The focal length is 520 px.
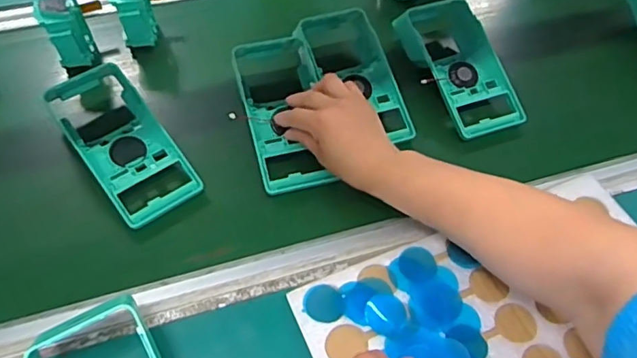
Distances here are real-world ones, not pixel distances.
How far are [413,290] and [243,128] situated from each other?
9.62 inches

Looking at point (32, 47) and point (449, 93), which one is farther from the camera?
point (32, 47)

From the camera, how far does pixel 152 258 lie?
0.503 m

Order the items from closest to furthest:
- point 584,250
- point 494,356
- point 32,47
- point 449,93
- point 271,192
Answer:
1. point 584,250
2. point 494,356
3. point 271,192
4. point 449,93
5. point 32,47

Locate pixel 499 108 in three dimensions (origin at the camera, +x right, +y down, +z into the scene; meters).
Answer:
(0.210, -0.080, 0.606)

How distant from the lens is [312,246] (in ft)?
1.620

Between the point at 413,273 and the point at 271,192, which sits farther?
the point at 271,192

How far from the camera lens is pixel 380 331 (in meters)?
0.423

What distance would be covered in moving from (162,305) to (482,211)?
281 millimetres

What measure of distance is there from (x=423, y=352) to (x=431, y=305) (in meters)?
0.044

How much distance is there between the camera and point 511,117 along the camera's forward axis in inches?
23.15

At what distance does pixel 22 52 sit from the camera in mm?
664

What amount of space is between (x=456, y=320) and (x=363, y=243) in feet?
0.362

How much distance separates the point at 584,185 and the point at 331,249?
10.31 inches

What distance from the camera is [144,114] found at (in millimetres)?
557

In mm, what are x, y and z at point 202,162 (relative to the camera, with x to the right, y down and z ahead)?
(-118, -16, 546)

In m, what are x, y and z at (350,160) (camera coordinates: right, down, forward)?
(0.030, -0.016, 0.484)

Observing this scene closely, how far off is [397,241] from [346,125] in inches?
4.63

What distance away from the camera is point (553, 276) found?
0.378m

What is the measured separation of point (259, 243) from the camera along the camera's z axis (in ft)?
1.636

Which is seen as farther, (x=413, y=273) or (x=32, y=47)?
(x=32, y=47)

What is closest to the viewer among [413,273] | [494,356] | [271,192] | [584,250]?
[584,250]

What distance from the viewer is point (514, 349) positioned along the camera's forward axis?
418 mm
